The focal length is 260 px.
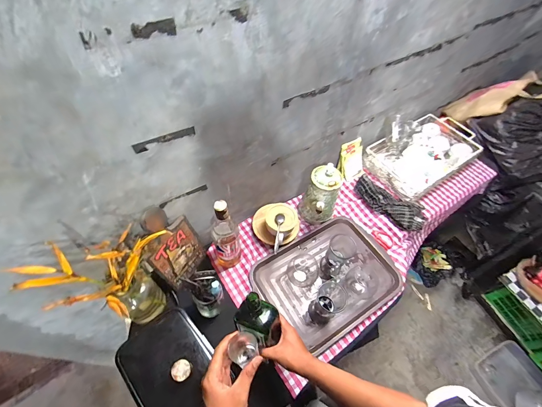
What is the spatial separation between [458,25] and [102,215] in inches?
44.00

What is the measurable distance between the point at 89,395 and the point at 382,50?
188.2 cm

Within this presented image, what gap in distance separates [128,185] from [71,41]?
270 mm

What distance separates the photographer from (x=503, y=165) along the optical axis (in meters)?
1.088

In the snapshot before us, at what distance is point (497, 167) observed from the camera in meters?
1.092

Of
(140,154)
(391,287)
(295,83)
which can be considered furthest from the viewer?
(391,287)

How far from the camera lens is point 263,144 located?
68.4 cm

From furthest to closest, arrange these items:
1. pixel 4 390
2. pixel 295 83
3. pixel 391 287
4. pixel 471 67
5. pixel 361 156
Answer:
1. pixel 4 390
2. pixel 471 67
3. pixel 361 156
4. pixel 391 287
5. pixel 295 83

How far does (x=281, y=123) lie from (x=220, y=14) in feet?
0.987

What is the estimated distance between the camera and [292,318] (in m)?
0.756

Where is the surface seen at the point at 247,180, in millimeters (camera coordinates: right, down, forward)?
(-70, -66, 765)

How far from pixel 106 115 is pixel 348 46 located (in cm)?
53.0

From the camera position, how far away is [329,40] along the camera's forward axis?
1.855ft

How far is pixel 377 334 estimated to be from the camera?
4.728 ft

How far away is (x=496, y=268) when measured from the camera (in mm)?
1446

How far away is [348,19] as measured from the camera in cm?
55.5

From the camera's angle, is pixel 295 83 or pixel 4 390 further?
pixel 4 390

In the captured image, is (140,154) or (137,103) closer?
(137,103)

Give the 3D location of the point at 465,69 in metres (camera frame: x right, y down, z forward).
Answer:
(0.854, -0.584, 1.155)

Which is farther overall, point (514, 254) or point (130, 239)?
point (514, 254)

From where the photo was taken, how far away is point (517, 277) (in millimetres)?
1223

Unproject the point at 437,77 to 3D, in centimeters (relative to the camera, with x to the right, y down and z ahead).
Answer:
(60.5, -45.6, 96.0)

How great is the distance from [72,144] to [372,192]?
86.0 cm
